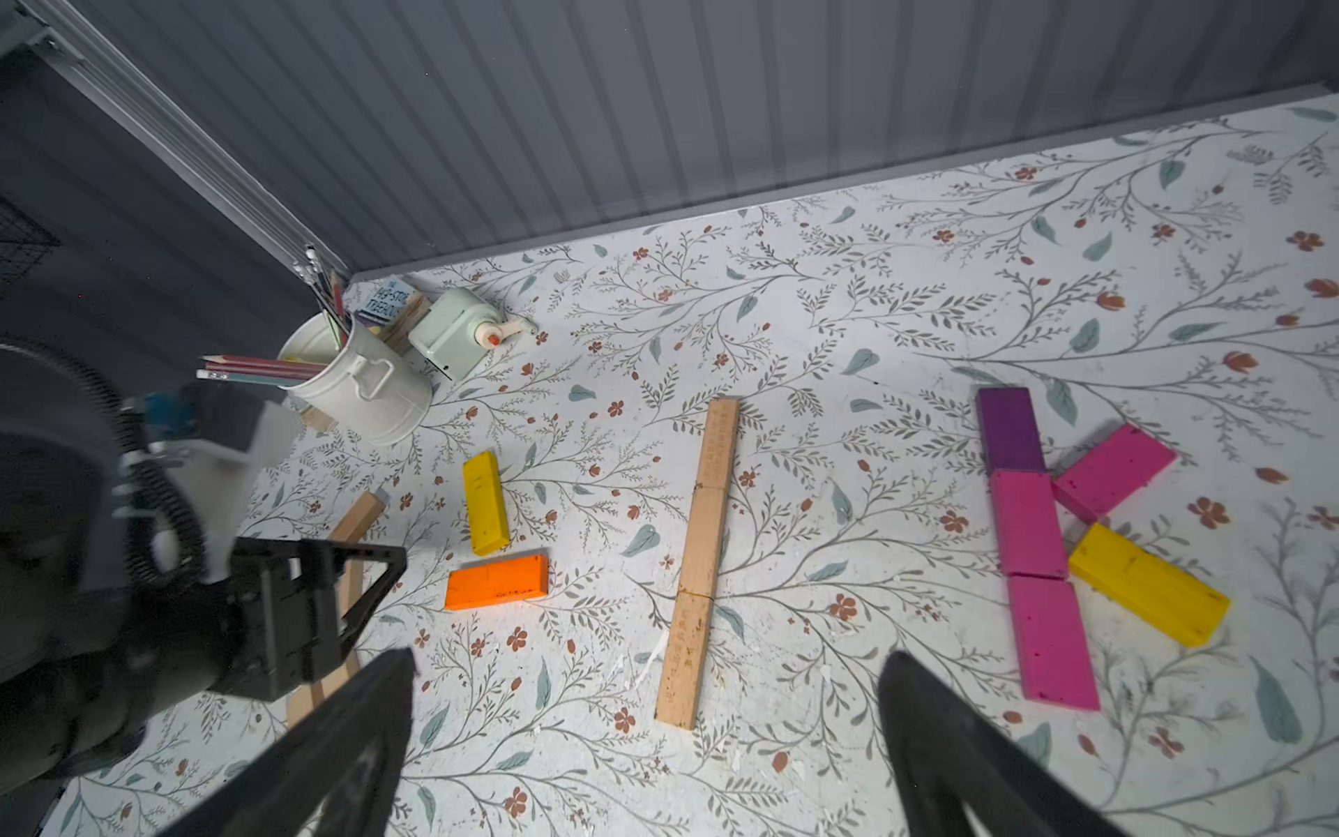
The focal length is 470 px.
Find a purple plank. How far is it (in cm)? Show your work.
Location: (1008, 428)
Edge pixels: (1003, 387), (1016, 471)
Size in the image = √((1016 - 1003)² + (471 - 387)²) = 85 px
Physical size ≈ 5.7 cm
Distance = focal length · physical size / size in the image = 470 · 5.7 / 85 = 31.5 cm
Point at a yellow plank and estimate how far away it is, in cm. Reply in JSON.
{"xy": [1149, 584], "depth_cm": 25.6}
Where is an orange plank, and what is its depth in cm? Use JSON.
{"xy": [496, 582], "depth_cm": 39.1}
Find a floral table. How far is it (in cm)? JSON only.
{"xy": [905, 290], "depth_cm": 41.2}
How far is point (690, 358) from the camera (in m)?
0.455
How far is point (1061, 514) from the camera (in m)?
0.296
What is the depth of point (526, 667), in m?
0.362
